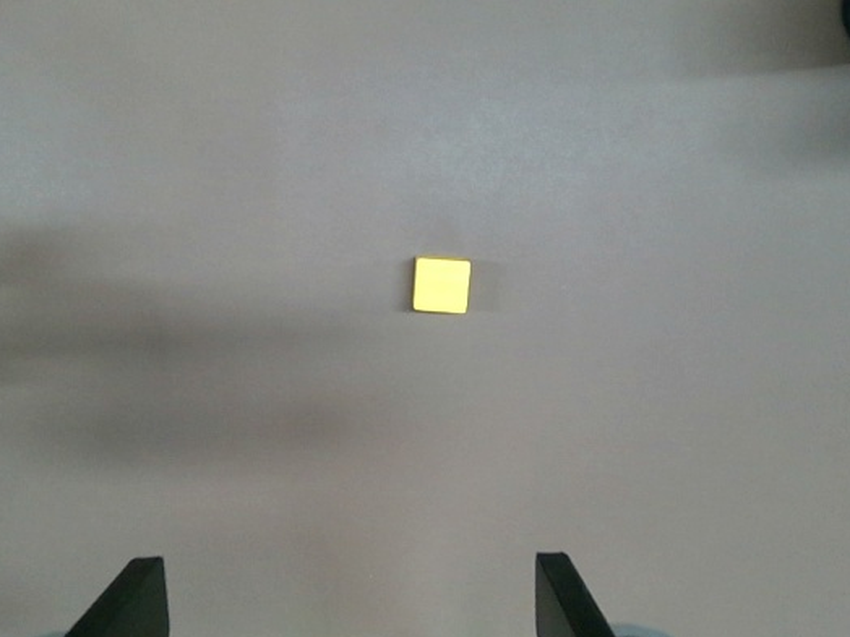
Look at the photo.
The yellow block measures 5.0cm across.
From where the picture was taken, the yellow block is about 59.2cm away.
